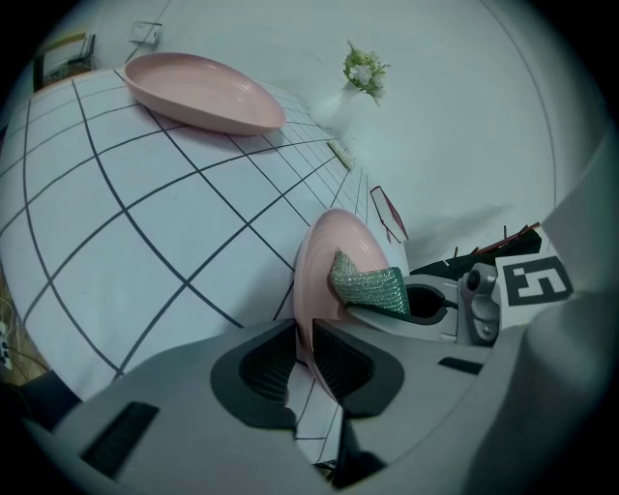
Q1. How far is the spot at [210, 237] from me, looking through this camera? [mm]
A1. 94 mm from the camera.

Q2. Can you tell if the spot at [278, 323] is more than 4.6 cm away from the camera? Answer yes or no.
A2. yes

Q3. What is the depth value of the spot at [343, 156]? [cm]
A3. Close to 41.9 cm.

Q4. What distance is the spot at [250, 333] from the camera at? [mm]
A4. It's roughly 78 mm from the lens.

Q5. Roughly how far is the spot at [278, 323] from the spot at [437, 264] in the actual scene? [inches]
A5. approx 40.0 in

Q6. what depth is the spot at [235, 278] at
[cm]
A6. Maybe 9.7 cm.

